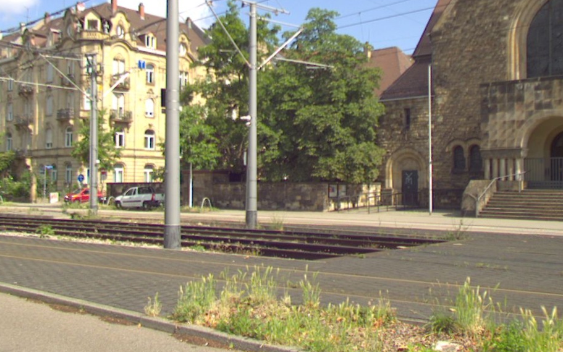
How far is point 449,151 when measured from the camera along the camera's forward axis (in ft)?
125

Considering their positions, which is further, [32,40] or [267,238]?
[32,40]

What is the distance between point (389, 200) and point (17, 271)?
33.1 meters

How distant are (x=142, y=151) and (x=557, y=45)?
44.6 metres

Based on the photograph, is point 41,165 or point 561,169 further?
point 41,165

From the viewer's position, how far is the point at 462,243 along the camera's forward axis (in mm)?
14463

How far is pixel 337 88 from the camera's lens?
1432 inches

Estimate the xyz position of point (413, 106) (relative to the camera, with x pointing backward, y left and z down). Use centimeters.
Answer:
(-3955, -836, -429)

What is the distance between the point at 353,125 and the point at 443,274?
27079mm

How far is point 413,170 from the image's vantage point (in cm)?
4001

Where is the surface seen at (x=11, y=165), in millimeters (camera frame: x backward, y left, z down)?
(-69670, 30979, -1200)

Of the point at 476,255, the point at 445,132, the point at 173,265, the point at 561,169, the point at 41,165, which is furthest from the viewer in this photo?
the point at 41,165

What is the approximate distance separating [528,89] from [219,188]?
1994 cm

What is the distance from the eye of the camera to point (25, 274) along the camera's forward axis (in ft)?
29.2

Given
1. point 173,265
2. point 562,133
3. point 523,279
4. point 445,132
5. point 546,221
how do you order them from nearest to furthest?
point 523,279
point 173,265
point 546,221
point 562,133
point 445,132

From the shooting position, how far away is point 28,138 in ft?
227

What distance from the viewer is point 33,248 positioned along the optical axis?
12915 mm

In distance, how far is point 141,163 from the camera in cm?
6697

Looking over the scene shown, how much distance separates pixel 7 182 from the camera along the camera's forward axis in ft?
229

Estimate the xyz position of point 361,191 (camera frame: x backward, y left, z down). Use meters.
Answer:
(-39.12, -5.05, 0.95)

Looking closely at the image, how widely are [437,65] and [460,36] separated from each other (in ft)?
7.20

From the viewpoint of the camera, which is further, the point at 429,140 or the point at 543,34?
the point at 429,140

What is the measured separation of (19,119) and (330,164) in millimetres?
48835
